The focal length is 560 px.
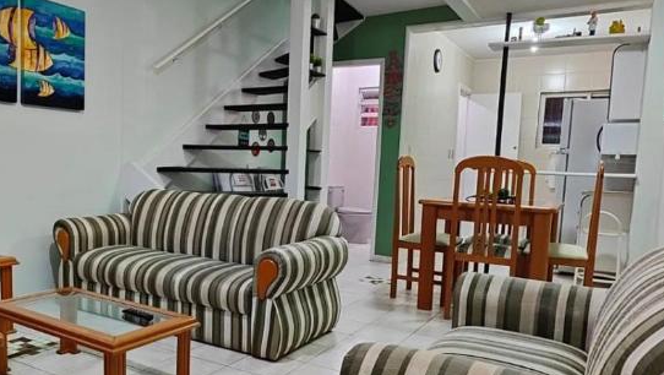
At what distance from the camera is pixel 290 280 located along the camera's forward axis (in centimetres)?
275

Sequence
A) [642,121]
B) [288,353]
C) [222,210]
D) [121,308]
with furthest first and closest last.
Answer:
[642,121] → [222,210] → [288,353] → [121,308]

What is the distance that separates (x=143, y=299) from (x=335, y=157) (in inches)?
232

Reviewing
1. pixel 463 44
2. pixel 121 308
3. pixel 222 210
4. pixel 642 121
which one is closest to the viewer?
pixel 121 308

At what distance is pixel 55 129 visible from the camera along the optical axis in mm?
3562

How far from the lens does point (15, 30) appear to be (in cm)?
323

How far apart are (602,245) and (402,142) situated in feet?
7.55

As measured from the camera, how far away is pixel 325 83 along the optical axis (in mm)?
5128

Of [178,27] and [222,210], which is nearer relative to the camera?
[222,210]

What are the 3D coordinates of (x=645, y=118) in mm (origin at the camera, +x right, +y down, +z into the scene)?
(2515, -551, 5056)

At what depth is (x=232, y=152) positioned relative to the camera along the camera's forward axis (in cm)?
505

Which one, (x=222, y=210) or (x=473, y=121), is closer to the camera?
(x=222, y=210)

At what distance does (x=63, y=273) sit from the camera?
3276mm

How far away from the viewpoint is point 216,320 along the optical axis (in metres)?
2.84

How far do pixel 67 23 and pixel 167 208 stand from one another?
1.40m

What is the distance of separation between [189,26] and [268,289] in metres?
2.85

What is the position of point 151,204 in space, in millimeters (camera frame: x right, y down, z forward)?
(-1241, 114, 3657)

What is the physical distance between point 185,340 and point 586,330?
150cm

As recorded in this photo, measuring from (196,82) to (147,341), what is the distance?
3175mm

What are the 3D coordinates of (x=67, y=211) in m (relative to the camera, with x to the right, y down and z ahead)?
(-1.86, 0.17, 3.69)

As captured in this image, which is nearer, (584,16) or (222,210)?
(222,210)

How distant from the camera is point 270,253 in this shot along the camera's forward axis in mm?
2683

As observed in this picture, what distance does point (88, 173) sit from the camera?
3.84 m
